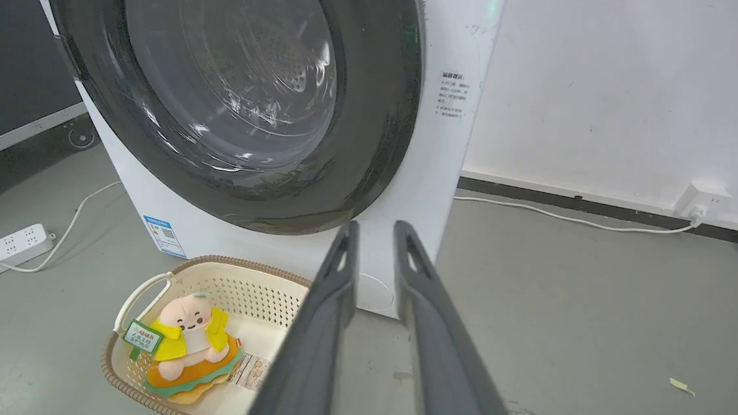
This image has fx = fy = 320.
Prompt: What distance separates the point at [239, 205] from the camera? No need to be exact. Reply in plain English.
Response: Approximately 485 mm.

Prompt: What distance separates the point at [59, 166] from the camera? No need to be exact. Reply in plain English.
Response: Approximately 1066 mm.

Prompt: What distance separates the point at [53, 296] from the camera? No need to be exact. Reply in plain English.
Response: Approximately 662 mm.

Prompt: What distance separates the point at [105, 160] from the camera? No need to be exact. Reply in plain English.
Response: Approximately 1101 mm.

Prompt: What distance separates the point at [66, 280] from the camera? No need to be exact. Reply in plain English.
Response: Approximately 697 mm.

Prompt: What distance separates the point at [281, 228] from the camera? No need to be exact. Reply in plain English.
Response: Approximately 482 mm.

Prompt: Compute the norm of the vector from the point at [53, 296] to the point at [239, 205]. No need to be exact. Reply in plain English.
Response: Approximately 559 mm.

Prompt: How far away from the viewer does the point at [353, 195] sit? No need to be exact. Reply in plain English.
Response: It's about 404 mm away.

